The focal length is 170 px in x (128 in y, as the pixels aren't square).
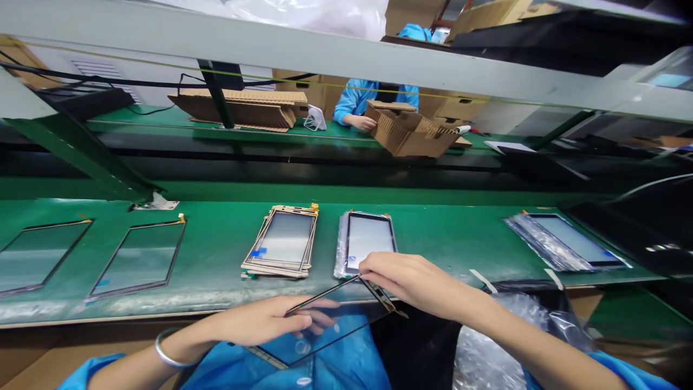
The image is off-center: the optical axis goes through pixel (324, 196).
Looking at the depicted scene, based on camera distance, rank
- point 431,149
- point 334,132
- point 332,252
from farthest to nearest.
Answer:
point 334,132 → point 431,149 → point 332,252

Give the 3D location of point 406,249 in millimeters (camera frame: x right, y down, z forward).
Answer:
(227, 194, 479)

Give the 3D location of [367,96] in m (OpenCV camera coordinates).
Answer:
(0.287, -0.893, 1.157)

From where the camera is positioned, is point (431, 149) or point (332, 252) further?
point (431, 149)

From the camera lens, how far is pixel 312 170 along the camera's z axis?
127.7 centimetres

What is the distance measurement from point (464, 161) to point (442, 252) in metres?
1.09

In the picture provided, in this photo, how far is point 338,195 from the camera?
63.5 cm

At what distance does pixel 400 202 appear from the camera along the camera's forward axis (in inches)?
27.20

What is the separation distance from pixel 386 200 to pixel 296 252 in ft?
1.49

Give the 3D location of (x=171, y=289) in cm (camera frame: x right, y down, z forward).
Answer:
(-30.3, 24.4, 34.1)

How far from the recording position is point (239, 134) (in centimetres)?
97.4

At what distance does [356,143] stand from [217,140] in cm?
86.6

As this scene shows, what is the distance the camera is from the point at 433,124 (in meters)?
1.00

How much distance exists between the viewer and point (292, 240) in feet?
1.34

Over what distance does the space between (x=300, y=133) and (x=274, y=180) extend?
51.4cm

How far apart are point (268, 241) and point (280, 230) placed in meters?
0.04

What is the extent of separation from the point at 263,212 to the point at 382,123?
35.68 inches

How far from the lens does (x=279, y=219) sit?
1.497ft

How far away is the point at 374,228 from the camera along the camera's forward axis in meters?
0.46

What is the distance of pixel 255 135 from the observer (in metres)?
1.01

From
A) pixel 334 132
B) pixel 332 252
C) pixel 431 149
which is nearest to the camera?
pixel 332 252
